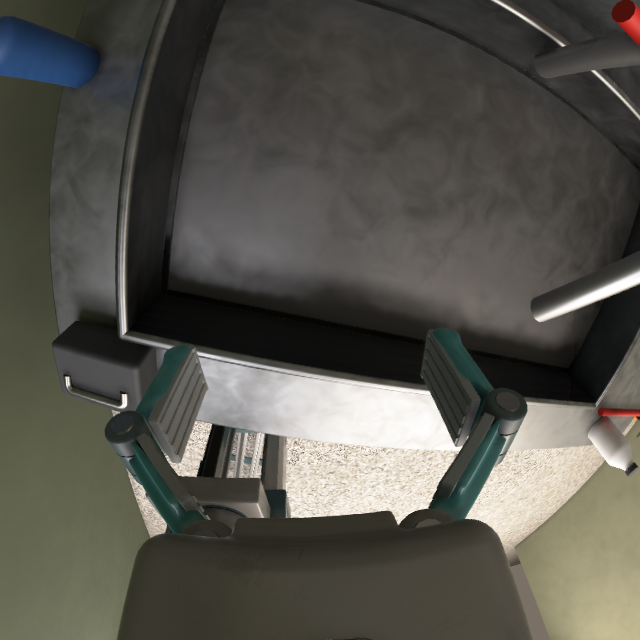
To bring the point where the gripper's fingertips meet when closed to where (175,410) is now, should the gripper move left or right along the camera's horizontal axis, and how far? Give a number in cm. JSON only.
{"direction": "left", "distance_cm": 4.8}

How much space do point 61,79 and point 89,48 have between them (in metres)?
0.065

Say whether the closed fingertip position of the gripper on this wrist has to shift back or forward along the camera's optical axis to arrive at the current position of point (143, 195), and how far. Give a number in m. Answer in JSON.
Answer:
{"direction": "forward", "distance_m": 0.186}

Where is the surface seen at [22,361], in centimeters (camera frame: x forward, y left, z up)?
(81.5, 107.8, -15.0)

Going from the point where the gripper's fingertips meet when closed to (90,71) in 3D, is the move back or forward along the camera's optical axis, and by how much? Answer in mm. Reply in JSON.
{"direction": "forward", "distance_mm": 150}

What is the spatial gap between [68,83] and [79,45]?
0.198 ft

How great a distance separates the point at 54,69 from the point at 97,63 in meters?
0.090

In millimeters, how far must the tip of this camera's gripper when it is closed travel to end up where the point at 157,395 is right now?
64

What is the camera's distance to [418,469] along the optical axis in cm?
206.4

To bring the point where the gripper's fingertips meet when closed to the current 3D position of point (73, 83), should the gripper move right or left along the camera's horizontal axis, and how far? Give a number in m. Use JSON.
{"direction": "left", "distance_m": 0.353}

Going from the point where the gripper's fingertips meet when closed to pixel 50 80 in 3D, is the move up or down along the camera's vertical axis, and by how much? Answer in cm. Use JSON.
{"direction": "up", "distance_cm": 33.6}

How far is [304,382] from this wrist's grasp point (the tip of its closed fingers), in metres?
0.446

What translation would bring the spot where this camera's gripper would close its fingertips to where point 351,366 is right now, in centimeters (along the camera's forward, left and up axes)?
(29.2, -4.5, -4.5)

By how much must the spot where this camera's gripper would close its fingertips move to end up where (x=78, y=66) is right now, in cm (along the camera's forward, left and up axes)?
(12.0, 32.7, 36.4)

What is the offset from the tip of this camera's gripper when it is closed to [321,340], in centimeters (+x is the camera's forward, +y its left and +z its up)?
(33.4, -0.6, -1.3)

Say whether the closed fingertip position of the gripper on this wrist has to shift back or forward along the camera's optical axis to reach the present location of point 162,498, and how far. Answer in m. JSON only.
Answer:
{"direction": "back", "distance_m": 0.064}

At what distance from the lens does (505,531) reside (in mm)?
2985

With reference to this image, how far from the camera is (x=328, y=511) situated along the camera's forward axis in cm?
225.9

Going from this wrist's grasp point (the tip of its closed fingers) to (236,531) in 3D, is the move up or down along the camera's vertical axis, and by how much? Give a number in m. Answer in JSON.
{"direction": "down", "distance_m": 0.024}

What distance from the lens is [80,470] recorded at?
4.159ft
